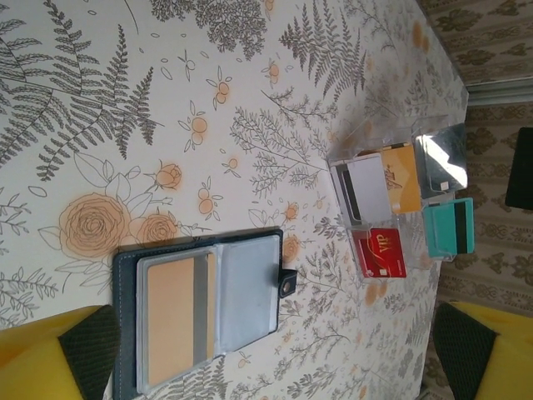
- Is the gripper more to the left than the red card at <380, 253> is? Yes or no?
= yes
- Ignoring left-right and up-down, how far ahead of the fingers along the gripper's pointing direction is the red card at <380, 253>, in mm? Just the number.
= 277
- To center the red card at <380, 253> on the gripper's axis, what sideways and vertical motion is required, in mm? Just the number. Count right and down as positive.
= (140, 172)
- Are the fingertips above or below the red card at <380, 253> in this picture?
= below
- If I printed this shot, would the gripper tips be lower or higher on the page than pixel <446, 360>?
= higher
